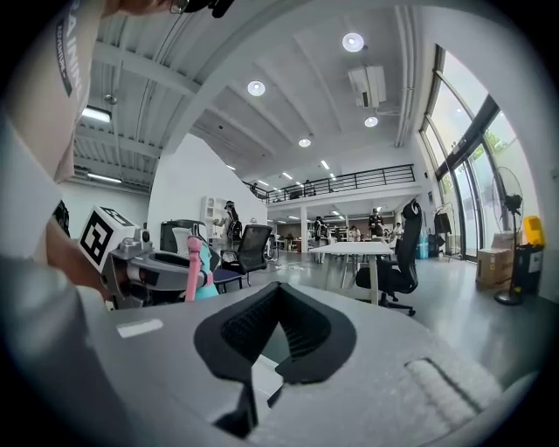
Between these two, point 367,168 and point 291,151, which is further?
point 291,151

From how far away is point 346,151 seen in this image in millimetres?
5243

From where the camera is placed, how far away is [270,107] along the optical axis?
437.5cm

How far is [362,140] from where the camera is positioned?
4.789 metres

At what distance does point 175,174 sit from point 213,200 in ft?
3.861

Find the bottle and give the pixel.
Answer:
(205, 291)

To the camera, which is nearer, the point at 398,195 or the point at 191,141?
the point at 191,141

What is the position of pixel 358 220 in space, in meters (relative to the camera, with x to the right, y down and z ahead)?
(4.186, -0.034, 6.448)

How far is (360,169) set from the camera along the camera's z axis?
5.006 metres

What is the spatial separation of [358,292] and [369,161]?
603.3 cm

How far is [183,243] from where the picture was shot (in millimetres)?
1415

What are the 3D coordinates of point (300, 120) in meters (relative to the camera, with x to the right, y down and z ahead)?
(0.919, -4.408, 4.923)

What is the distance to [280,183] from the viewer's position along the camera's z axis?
322.61 inches

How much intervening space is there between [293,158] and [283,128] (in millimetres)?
1673

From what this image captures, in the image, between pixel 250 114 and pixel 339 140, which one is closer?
pixel 250 114

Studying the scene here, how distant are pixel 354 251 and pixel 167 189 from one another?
3.014 m

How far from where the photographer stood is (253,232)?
5.016 ft

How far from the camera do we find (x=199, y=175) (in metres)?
3.130
